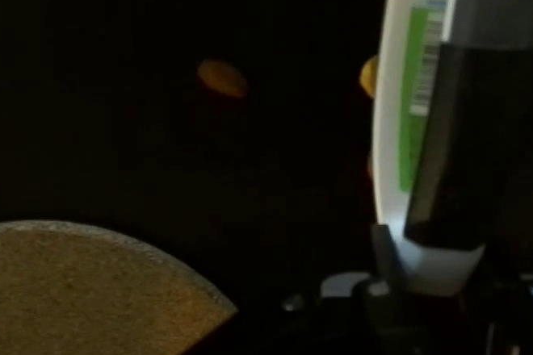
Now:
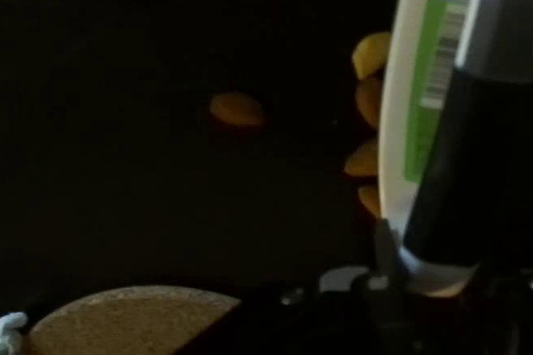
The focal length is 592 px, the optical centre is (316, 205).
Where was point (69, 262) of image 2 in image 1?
[3, 183]
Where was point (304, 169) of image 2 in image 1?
[268, 149]
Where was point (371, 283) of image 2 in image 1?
on the gripper
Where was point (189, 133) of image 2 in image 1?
[168, 88]
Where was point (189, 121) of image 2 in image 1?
[171, 77]
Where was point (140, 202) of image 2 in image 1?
[98, 141]
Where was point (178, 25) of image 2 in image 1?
out of view
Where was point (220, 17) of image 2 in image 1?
out of view
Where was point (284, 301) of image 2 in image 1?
on the gripper
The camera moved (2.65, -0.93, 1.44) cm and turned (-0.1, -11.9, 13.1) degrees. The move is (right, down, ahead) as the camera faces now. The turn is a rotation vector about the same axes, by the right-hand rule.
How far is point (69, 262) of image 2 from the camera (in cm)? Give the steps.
Match in image 1: (3, 183)
Lens distortion: small
With the camera's turn undone = (3, 183) rotated by (0.1, 11.9, -13.1) degrees = (148, 236)
Disparity in x = 148 - 69 = 79 px
Pixels from centre = 148 - 316 = -168 px
Depth = (focal length * move right - pixels from centre * move ahead) / disparity = (592 * 2.65 - (-168) * 1.44) / 79 = (1568.8 - (-241.92)) / 79 = 1810.72 / 79 = 22.9 cm
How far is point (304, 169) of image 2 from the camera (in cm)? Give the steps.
Match in image 1: (268, 149)
Lens distortion: small
With the camera's turn undone = (268, 149) rotated by (0.1, 11.9, -13.1) degrees = (379, 146)
Disparity in x = 379 - 304 = 75 px
Pixels from centre = 379 - 316 = 63 px
Depth = (focal length * move right - pixels from centre * move ahead) / disparity = (592 * 2.65 - 63 * 1.44) / 75 = (1568.8 - 90.72) / 75 = 1478.08 / 75 = 19.7 cm
